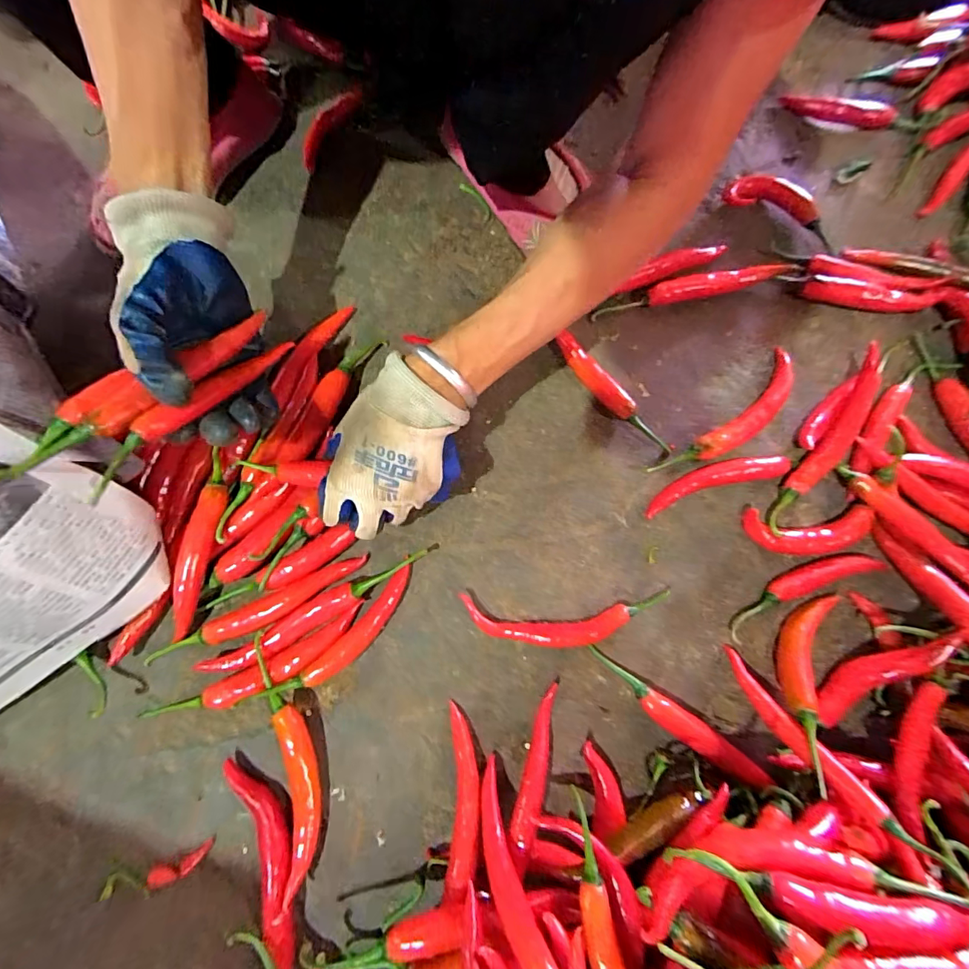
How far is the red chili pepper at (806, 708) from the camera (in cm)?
33.2
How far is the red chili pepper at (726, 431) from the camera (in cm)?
39.3
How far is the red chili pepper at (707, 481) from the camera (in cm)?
38.1
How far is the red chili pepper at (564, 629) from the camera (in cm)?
35.7
